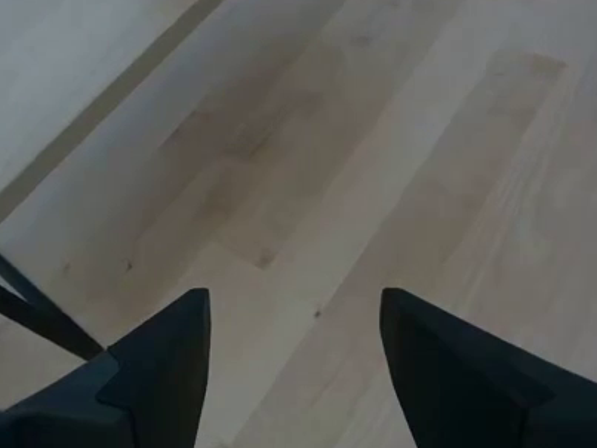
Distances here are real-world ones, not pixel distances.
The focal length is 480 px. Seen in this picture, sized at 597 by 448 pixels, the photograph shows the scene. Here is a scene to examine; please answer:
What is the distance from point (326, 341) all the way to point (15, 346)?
0.212 meters

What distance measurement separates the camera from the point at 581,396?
0.206 ft

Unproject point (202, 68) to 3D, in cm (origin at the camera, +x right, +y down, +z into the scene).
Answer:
(-8.7, -13.8, 42.2)

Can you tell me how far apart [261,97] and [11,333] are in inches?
10.23

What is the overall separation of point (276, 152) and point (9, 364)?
0.783ft

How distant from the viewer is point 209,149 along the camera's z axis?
0.374m

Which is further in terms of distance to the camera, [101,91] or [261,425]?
[261,425]

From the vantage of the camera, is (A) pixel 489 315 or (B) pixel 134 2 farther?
(A) pixel 489 315

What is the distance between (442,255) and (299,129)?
0.469 feet

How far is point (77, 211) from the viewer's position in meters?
0.361

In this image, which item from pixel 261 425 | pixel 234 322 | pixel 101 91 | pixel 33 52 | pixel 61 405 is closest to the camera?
pixel 61 405

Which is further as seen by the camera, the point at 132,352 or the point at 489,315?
the point at 489,315

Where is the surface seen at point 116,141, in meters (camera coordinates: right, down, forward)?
(-0.154, -0.070, 0.393)

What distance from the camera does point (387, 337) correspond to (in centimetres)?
10.3

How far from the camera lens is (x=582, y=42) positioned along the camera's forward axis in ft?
1.235

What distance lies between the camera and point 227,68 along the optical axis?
41.7cm

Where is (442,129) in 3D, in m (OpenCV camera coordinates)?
(0.101, -0.067, 0.353)

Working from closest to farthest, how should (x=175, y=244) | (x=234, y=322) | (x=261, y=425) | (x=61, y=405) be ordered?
1. (x=61, y=405)
2. (x=261, y=425)
3. (x=234, y=322)
4. (x=175, y=244)

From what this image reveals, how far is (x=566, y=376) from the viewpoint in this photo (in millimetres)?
69

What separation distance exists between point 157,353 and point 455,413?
47 mm

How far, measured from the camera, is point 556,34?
1.259 feet

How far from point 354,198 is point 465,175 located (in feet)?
0.244

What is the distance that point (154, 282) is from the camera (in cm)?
32.1
